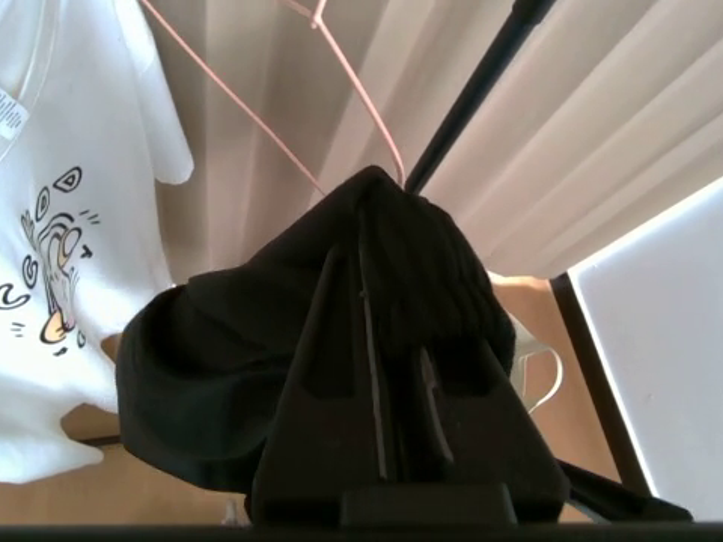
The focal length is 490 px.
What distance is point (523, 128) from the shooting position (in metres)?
0.911

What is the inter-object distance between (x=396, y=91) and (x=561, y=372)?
76.9 centimetres

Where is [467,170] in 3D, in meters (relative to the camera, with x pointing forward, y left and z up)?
(1.030, -0.220, 0.208)

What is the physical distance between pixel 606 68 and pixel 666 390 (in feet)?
3.268

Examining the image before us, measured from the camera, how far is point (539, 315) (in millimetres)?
1751

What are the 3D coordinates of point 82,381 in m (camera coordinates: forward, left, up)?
(0.681, 0.394, -0.156)

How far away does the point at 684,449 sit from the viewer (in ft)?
4.395

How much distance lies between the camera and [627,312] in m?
1.506

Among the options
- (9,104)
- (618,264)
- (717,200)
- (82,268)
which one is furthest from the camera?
(618,264)

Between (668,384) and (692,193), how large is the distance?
1.712 feet

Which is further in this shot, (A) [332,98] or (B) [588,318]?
(B) [588,318]

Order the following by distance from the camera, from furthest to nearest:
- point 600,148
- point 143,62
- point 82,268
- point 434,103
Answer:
point 600,148 → point 434,103 → point 82,268 → point 143,62

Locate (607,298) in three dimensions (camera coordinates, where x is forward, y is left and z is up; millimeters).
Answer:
(1574, -775, -87)

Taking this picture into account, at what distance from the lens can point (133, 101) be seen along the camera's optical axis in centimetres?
53.0

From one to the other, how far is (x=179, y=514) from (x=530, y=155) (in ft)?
3.667

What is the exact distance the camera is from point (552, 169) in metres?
1.079

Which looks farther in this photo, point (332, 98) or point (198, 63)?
point (332, 98)

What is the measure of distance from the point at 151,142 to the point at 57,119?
20.4 centimetres

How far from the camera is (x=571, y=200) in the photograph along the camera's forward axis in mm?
1254

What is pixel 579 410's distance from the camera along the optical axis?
62.99 inches

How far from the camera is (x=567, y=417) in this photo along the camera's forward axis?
156.9 cm

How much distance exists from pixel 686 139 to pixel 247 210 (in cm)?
92.9

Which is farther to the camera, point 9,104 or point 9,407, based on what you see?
point 9,407
